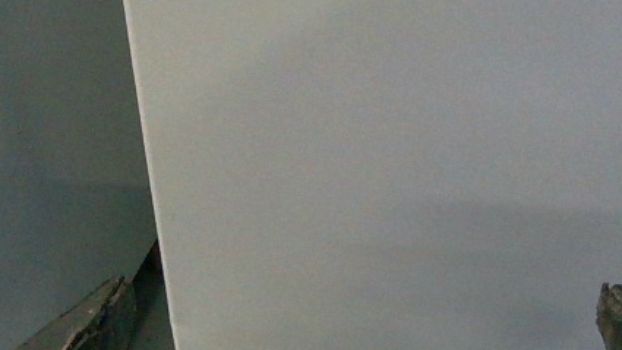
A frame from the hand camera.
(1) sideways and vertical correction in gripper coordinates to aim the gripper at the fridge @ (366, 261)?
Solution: Right: 1.0 cm, down: 5.7 cm
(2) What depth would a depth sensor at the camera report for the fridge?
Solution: 20.3 cm
